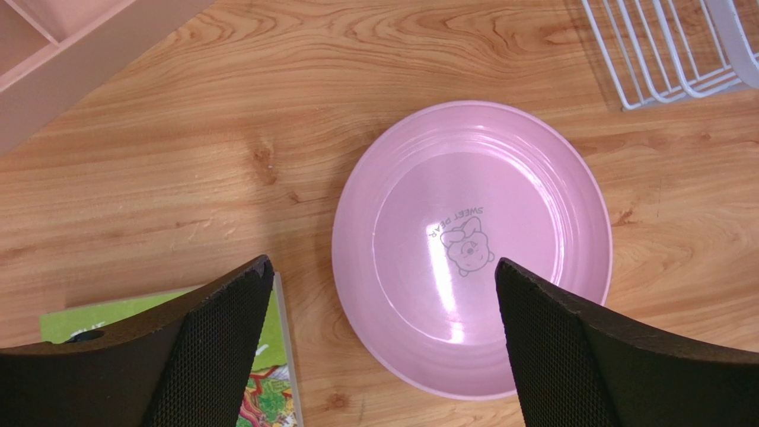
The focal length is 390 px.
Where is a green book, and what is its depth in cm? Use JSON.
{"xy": [270, 408], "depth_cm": 22.7}
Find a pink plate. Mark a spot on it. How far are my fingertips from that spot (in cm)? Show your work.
Where the fingertips would meet: at (382, 266), depth ≈ 14.9 cm
Pink plate: at (470, 191), depth ≈ 27.8 cm
Forward = object depth - fingertip depth = 27.8 - 14.9 = 12.9 cm
Right of the fingertips ≈ 6.3 cm
Down from the fingertips ≈ -3.7 cm
Distance = sqrt(forward^2 + right^2 + down^2) = sqrt(12.9^2 + 6.3^2 + (-3.7)^2) = 14.8 cm
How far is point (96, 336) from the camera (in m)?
0.072
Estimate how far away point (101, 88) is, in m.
0.247
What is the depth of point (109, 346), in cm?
6.3
